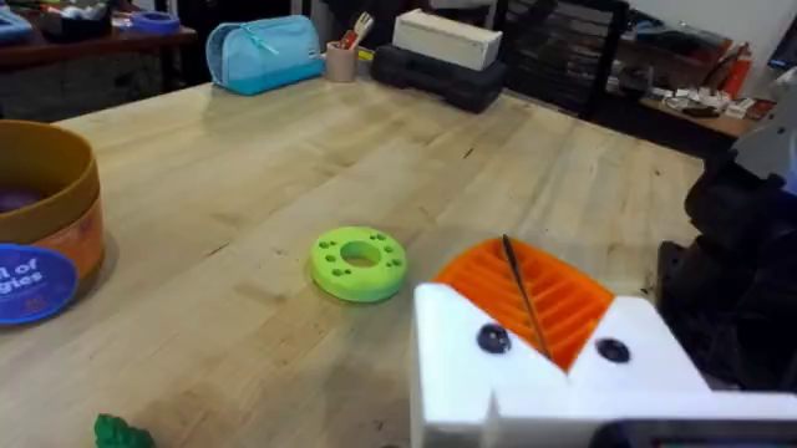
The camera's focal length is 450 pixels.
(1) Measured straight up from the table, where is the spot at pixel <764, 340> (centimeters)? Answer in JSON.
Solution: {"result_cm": 3.4}
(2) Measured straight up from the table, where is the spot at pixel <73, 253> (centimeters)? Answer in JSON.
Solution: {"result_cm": 5.3}
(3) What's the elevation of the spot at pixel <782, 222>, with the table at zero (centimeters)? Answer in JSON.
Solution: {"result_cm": 14.0}
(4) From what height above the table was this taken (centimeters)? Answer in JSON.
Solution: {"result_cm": 28.6}
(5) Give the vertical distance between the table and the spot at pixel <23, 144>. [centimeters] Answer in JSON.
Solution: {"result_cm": 8.6}
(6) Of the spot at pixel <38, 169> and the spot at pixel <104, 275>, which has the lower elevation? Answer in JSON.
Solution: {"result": "spot at pixel <104, 275>"}
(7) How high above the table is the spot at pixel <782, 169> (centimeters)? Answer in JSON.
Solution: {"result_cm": 17.6}
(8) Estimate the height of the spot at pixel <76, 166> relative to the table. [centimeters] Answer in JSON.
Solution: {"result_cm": 7.8}
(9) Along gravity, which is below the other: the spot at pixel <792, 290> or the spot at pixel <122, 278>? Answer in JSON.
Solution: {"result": "spot at pixel <122, 278>"}
